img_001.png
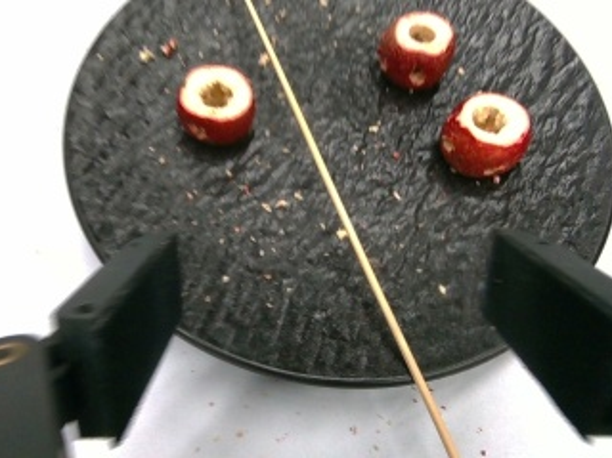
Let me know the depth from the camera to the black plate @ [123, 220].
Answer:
Roughly 13.8 cm.
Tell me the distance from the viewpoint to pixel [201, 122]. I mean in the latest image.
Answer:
Roughly 15.0 cm.
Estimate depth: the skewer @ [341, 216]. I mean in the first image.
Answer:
Roughly 15.4 cm.
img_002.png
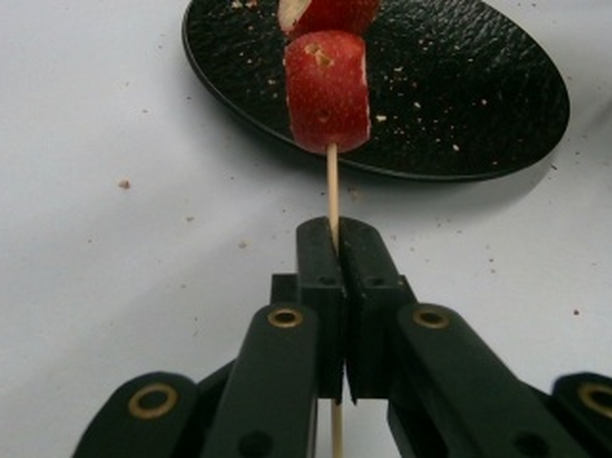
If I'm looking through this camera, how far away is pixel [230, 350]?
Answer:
Roughly 13.6 cm.
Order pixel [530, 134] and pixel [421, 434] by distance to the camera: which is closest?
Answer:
Pixel [421, 434].
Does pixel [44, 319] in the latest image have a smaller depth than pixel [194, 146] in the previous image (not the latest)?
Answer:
Yep.
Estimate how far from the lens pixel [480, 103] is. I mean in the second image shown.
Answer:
Roughly 22.5 cm.
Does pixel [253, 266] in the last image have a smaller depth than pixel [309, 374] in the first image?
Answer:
Nope.
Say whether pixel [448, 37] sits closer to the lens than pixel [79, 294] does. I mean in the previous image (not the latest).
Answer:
Nope.
